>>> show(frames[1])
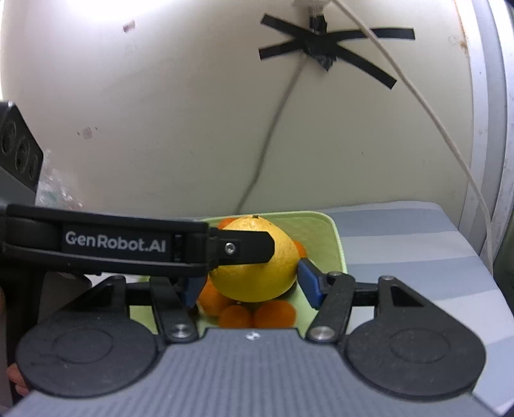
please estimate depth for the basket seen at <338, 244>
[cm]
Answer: 19.1
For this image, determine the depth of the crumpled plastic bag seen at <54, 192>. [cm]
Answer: 49.2
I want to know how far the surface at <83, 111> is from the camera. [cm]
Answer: 41.3
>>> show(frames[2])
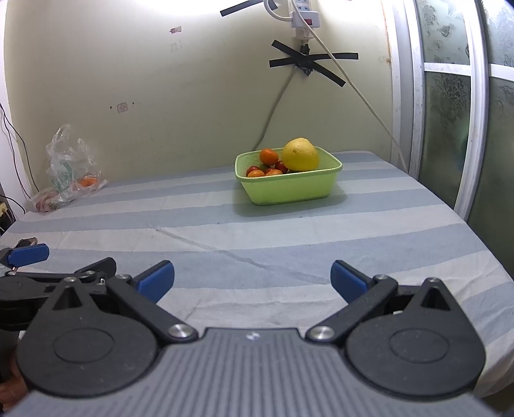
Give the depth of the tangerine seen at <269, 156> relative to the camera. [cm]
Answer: 46.3
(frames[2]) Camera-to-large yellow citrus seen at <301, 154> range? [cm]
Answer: 37.7
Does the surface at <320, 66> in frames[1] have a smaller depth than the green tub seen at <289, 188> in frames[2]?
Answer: yep
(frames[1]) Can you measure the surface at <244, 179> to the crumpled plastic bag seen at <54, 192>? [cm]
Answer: 52.6
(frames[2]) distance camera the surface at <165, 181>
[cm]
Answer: 57.4
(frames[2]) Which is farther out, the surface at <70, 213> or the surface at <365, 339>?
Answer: surface at <70, 213>
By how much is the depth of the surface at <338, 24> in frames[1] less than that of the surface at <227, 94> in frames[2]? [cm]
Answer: 31.2
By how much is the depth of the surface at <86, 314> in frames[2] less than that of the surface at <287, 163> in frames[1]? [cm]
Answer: 30.9
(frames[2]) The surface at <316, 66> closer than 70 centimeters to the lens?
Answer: yep
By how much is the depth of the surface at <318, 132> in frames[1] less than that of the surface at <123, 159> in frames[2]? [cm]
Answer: 30.8
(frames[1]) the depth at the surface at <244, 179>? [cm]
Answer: 39.4
